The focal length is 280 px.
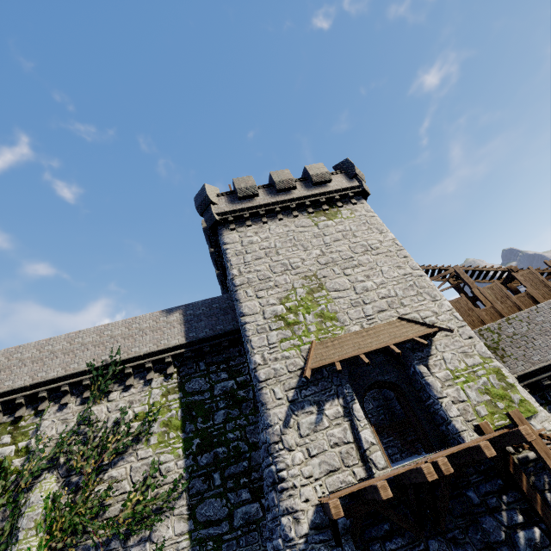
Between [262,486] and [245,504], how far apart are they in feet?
2.74

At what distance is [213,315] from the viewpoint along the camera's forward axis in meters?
15.8

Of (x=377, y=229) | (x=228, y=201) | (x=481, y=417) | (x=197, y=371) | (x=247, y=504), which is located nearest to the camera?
(x=481, y=417)

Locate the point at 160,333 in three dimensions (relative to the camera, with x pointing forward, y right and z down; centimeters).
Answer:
(1516, -632, 320)

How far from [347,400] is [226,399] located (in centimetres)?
608

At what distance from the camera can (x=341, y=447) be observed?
31.2ft

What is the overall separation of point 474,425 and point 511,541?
2.99 m

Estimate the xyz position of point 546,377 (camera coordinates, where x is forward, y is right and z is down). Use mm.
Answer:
(12477, 12262, 4620)

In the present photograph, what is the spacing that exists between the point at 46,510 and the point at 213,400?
23.2 feet

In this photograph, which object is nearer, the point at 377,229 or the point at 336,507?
the point at 336,507

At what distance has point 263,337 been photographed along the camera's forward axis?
12.1 metres

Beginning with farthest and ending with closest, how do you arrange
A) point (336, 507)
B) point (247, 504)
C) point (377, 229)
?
1. point (377, 229)
2. point (247, 504)
3. point (336, 507)

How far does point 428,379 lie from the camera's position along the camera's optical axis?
10680 millimetres

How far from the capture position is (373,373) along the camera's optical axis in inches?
467

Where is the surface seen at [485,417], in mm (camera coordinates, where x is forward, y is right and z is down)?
(9977, 7592, 5160)

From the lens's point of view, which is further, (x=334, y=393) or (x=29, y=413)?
(x=29, y=413)

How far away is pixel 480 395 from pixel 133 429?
14.7 m

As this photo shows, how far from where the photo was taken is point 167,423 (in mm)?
12812

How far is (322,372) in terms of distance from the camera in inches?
439

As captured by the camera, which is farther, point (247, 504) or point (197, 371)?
point (197, 371)

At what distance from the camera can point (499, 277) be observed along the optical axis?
699 inches

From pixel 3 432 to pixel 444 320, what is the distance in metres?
20.9

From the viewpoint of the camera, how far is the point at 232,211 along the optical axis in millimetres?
16953
